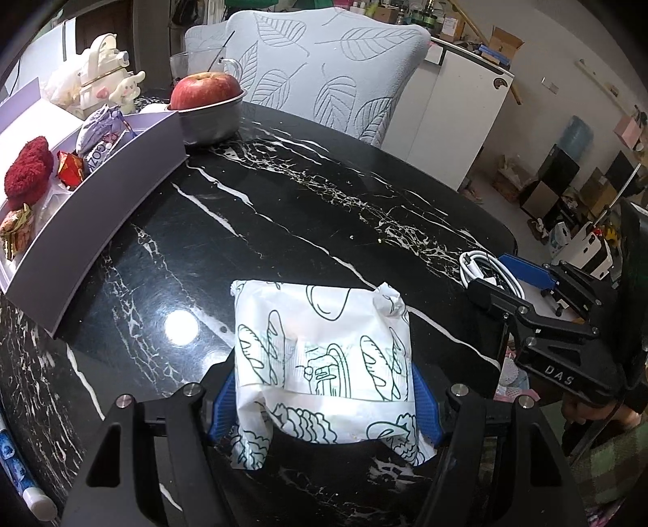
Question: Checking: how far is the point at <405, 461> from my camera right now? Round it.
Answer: about 0.1 meters

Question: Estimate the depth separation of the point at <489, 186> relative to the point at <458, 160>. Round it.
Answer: about 0.6 meters

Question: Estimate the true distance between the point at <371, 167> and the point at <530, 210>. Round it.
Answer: about 2.5 meters

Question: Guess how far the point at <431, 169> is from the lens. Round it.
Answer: about 1.4 meters

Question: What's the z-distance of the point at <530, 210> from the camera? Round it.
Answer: about 1.7 meters

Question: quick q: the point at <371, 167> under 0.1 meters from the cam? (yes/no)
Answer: no

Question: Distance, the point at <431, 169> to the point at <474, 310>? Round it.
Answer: about 1.5 meters

